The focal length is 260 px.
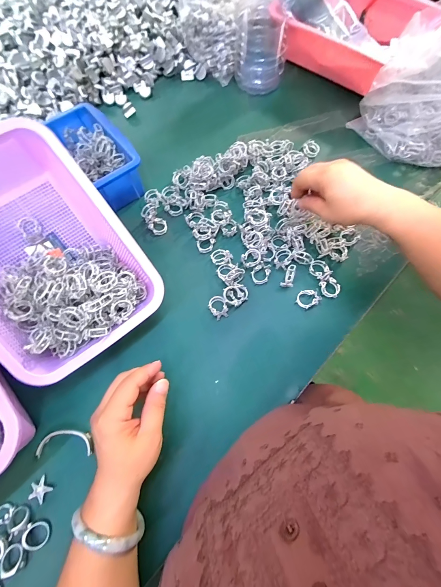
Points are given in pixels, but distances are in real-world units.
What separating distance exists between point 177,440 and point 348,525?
20.1 centimetres

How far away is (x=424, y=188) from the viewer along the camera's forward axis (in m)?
0.452

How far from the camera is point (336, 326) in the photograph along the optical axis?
370 mm

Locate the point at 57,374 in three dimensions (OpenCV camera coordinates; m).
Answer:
(-0.185, 0.092, 0.298)

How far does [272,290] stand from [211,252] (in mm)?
111

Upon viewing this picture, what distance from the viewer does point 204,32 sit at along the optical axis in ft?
1.681

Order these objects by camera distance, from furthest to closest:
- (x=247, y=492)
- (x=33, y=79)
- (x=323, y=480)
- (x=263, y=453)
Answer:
(x=33, y=79), (x=263, y=453), (x=247, y=492), (x=323, y=480)

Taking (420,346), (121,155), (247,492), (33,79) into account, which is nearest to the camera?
(247,492)

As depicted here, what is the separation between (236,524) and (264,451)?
66mm

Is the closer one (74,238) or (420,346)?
(74,238)

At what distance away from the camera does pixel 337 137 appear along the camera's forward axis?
49.0cm

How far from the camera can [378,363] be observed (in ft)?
3.256

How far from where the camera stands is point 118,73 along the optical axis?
1.787 ft

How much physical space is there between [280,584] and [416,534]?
0.293 ft

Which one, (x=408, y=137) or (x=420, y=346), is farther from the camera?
(x=420, y=346)

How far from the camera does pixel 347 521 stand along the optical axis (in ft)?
0.569

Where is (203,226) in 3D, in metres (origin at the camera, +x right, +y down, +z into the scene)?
(-0.027, -0.107, 0.419)

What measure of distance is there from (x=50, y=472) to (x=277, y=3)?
2.793 feet

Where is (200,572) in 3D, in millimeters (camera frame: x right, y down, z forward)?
(-15, 202, 191)

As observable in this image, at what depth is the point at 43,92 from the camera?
0.498 meters

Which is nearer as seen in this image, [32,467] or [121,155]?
[32,467]

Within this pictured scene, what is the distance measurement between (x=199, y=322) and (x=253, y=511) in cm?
21.5

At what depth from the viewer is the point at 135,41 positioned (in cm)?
53.9
